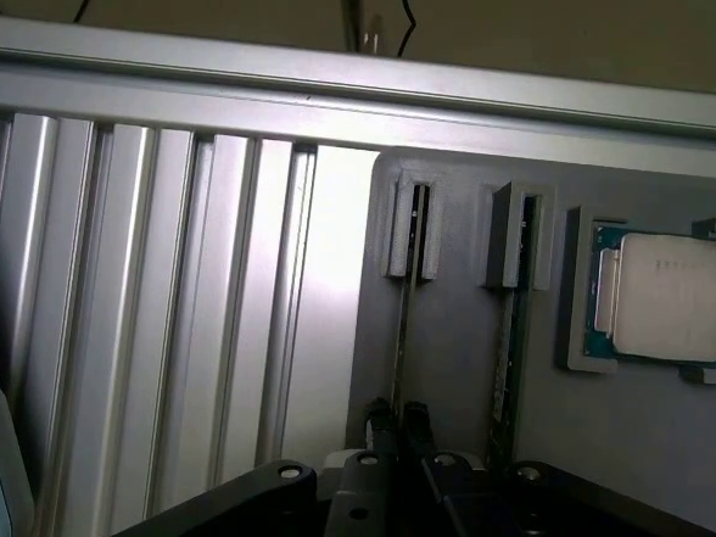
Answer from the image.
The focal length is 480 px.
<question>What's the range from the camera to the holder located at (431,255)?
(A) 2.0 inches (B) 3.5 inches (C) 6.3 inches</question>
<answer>C</answer>
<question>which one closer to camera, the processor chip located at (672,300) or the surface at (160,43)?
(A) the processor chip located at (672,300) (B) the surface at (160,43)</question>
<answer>A</answer>
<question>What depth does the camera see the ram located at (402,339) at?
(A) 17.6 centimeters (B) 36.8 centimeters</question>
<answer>A</answer>
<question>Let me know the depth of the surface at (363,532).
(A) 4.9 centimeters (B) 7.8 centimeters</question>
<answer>B</answer>
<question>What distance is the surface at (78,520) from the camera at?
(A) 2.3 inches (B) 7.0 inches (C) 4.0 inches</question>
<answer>B</answer>
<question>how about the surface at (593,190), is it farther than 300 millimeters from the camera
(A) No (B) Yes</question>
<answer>A</answer>
